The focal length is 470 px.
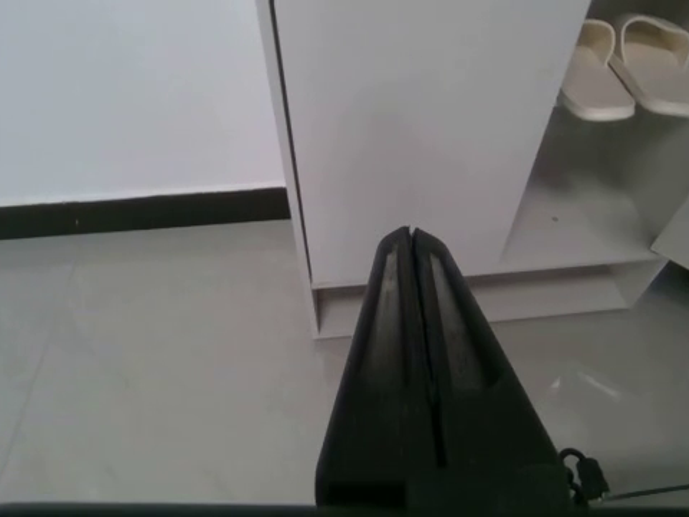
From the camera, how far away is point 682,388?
58.8cm

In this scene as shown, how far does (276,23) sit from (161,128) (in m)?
0.38

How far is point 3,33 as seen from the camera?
54.0 centimetres

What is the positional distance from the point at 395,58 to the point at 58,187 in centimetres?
56.8

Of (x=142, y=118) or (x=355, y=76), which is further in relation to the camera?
(x=142, y=118)

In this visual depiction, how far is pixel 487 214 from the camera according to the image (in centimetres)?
46.9

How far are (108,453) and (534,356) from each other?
1.793 feet

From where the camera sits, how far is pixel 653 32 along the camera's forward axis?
1.543 feet

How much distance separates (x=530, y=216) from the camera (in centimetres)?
59.7

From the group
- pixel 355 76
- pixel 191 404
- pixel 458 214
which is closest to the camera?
pixel 355 76

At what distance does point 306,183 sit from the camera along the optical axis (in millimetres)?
415

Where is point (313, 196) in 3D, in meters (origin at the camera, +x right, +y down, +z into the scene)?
(-0.027, -0.056, 0.426)

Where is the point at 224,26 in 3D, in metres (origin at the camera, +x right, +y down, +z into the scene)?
(-0.136, -0.265, 0.543)

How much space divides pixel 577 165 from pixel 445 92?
376 millimetres

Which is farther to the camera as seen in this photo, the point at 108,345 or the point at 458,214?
the point at 108,345

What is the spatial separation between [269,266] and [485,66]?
0.45 meters

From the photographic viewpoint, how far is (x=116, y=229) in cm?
73.4

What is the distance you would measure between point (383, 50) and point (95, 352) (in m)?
0.54

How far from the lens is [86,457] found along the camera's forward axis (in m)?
0.56

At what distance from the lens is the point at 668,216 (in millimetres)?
528

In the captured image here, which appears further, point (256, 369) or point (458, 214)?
point (256, 369)

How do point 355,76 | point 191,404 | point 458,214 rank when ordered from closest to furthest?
1. point 355,76
2. point 458,214
3. point 191,404

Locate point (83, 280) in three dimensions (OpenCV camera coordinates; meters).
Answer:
(-0.375, 0.032, 0.697)
